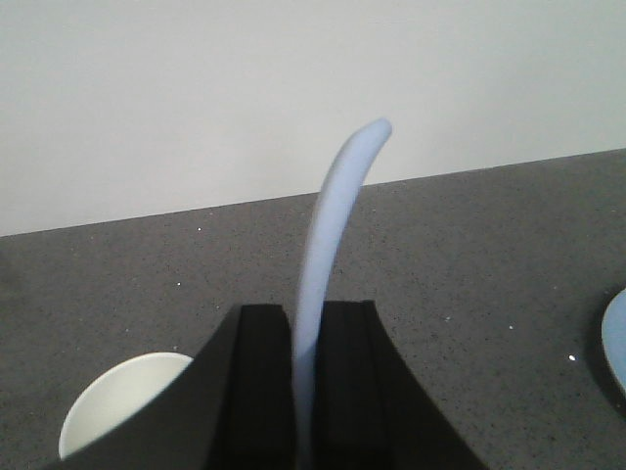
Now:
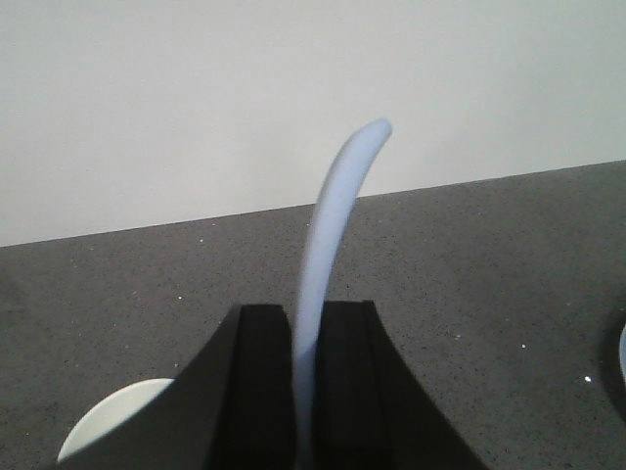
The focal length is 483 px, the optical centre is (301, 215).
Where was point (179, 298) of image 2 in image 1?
[178, 284]
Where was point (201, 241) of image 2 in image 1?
[199, 230]
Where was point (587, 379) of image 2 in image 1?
[571, 357]
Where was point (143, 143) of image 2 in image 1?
[141, 133]
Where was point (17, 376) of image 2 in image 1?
[20, 359]
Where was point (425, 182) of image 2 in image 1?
[418, 172]
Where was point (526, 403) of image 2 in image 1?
[512, 381]
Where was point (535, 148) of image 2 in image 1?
[525, 138]
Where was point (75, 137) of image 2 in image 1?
[75, 128]
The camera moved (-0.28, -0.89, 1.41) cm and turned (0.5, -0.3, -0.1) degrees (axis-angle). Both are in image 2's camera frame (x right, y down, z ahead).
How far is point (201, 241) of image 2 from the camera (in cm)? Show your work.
In image 1: (199, 230)
Lens distortion: small
With the camera's turn undone = (199, 230) rotated by (-0.5, 0.3, 0.1) degrees = (202, 234)
Disparity in y = 234 - 241 = -7 px, too small to triangulate
Estimated depth ≈ 64.3 cm
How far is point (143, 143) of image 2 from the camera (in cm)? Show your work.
In image 1: (141, 133)
Lens distortion: small
With the camera's turn undone = (141, 133) rotated by (-0.5, 0.3, 0.1) degrees = (144, 137)
Disparity in y = 137 - 143 = -6 px, too small to triangulate
Estimated depth ≈ 62.1 cm
